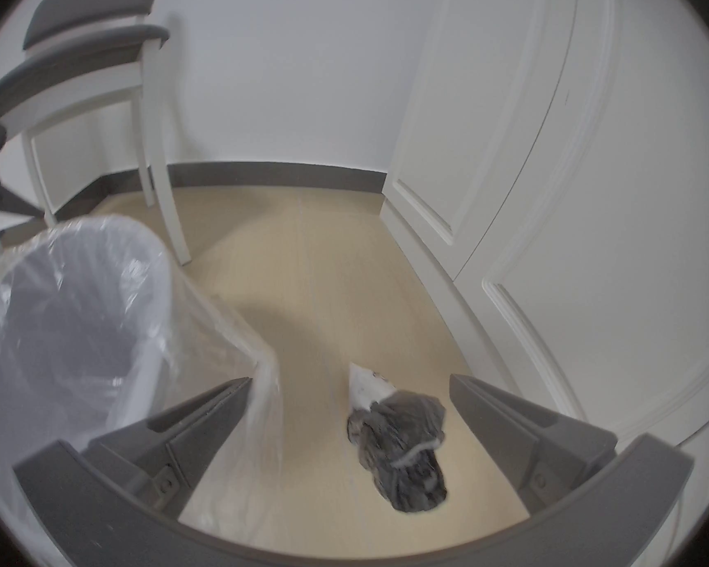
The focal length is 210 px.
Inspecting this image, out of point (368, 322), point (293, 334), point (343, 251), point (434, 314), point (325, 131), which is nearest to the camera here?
point (293, 334)

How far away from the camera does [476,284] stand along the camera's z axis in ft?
1.090

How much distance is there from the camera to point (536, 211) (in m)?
0.220

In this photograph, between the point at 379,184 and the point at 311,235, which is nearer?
the point at 311,235

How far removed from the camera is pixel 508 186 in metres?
0.255

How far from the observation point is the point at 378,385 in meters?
0.252

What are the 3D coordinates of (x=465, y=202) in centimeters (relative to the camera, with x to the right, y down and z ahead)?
(20.0, -14.4, 34.0)

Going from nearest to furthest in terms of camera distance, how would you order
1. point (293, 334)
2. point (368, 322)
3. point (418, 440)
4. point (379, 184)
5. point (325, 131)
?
point (418, 440) → point (293, 334) → point (368, 322) → point (325, 131) → point (379, 184)

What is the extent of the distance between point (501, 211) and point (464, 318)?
0.665 ft

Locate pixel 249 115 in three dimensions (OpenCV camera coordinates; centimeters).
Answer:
(-33.3, -53.4, 51.4)

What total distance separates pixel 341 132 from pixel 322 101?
0.415 ft

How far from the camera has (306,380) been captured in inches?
11.65

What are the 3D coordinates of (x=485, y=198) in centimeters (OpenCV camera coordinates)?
(21.4, -13.6, 30.0)

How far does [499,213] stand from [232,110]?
30.49 inches

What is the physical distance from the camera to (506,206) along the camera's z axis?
0.264 m

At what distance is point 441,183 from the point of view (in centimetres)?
39.4

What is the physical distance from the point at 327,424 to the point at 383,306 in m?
0.244

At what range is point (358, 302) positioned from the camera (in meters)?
0.425

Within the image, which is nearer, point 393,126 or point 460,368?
point 460,368

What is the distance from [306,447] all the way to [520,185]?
45.6cm

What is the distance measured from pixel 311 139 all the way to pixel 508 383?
0.842 m

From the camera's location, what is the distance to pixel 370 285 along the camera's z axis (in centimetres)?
46.7

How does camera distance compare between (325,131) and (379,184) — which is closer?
(325,131)
